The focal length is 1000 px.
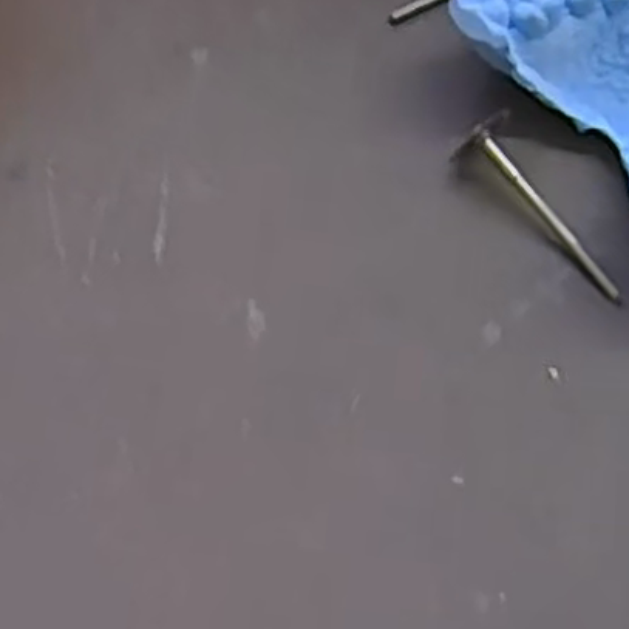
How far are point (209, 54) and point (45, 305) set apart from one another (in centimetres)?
6.8

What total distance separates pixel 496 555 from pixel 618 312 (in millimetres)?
56

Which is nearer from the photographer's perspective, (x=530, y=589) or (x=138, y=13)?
(x=530, y=589)

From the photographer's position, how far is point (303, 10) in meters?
0.230

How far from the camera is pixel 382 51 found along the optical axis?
226mm

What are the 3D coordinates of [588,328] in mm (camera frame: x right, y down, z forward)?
(55, 3, 201)

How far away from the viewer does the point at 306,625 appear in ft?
0.591

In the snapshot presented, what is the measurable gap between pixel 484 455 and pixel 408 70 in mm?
88

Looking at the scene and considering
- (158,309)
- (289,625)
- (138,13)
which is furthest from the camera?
(138,13)

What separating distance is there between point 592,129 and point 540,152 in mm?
12

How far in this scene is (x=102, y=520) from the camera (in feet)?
0.614

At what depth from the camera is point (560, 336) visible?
20.1cm

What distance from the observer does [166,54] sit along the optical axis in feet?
0.733

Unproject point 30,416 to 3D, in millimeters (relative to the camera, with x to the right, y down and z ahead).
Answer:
(-55, 20, 192)

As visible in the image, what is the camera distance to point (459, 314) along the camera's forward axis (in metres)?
0.202

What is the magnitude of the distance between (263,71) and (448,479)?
3.89 inches

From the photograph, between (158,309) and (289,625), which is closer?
(289,625)

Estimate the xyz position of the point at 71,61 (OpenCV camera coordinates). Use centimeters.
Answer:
(-5.3, -5.6, 22.2)

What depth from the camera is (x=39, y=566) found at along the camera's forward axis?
0.599 feet

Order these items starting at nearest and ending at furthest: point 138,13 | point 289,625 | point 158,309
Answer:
point 289,625, point 158,309, point 138,13

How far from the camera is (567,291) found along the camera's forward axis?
0.204 metres

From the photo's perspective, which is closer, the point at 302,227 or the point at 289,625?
the point at 289,625

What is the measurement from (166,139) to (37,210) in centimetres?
3.1
